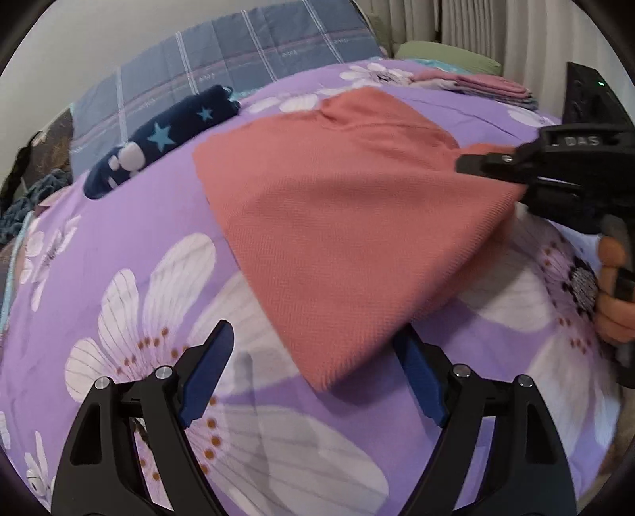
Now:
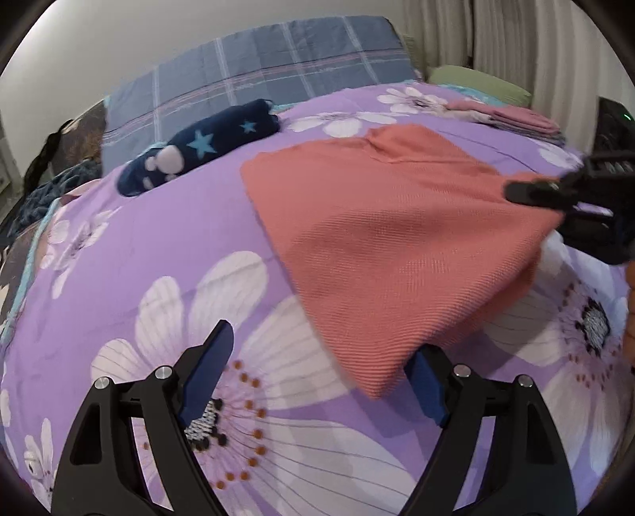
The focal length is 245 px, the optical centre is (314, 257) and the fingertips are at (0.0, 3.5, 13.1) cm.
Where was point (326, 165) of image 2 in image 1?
[273, 138]
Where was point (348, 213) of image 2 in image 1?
[291, 183]
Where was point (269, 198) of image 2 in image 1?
[217, 177]
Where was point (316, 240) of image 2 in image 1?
[259, 214]
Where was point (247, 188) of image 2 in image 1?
[198, 171]
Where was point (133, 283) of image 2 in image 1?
[97, 281]
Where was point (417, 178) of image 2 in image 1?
[368, 144]
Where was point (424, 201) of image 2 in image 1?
[374, 166]
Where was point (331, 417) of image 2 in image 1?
[284, 402]
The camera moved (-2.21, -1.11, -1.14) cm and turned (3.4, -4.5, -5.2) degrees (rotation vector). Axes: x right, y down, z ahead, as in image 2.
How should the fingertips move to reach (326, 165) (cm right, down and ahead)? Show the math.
In image 1: (273, 138)
Lens distortion: too large to triangulate
Depth by eye ≈ 22.5 cm
Right of the camera ≈ 1.1 cm
Down from the camera ≈ -9.0 cm
Offset = (right, down, depth) - fingertips = (1.1, -9.0, 22.5) - (0.0, 3.5, 13.1) = (1.1, -12.5, 9.4) cm
Between the fingers? no
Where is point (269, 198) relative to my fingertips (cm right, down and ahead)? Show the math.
In image 1: (217, 177)
Lens distortion: too large to triangulate
Depth by eye ≈ 20.4 cm
Right of the camera ≈ -3.9 cm
Down from the camera ≈ -5.1 cm
Offset = (right, down, depth) - fingertips = (-3.9, -5.1, 20.4) - (0.0, 3.5, 13.1) = (-3.9, -8.6, 7.3) cm
Between the fingers? no
